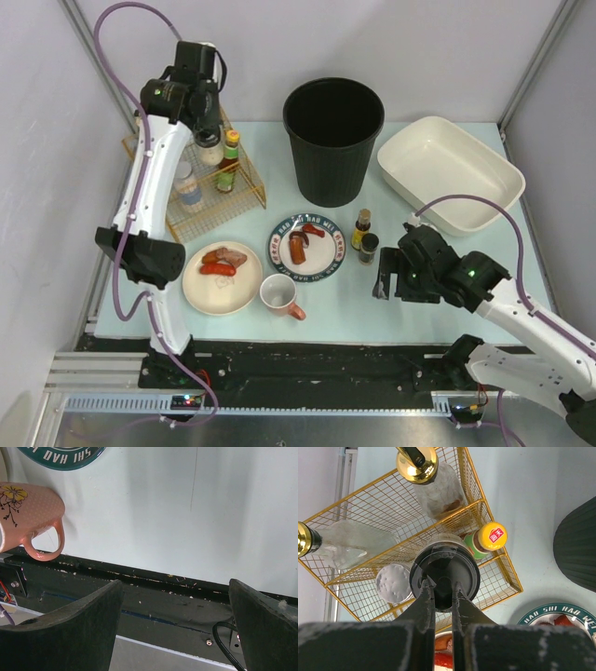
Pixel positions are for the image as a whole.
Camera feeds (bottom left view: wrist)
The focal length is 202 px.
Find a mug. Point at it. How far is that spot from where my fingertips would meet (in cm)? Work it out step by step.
Where the fingertips would meet: pixel (175, 583), depth ≈ 14.9 cm
Mug: pixel (19, 512), depth ≈ 23.1 cm
Forward = object depth - fingertip depth = 23.1 - 14.9 = 8.2 cm
Right of the fingertips ≈ -18.2 cm
Down from the fingertips ≈ -7.2 cm
Straight-line distance = √(forward² + right² + down²) = √(8.2² + (-18.2)² + (-7.2)²) = 21.2 cm
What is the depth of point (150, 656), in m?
0.384
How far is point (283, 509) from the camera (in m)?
0.218
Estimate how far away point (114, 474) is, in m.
0.260
